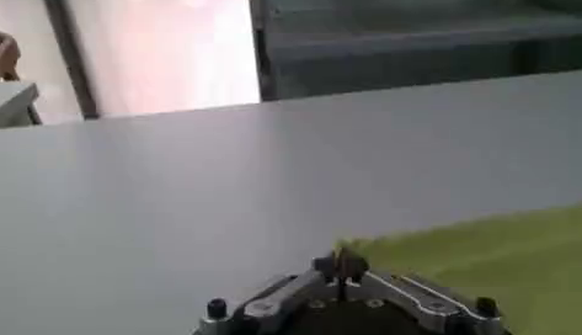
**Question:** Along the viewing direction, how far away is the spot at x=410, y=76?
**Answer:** 1.405 m

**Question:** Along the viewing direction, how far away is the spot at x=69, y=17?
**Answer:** 1.466 m

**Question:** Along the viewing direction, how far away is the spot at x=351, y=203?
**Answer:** 0.300 m

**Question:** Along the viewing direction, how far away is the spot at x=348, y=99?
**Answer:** 0.485 m

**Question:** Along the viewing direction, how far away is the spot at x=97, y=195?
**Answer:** 0.341 m

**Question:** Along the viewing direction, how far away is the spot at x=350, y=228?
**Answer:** 0.276 m

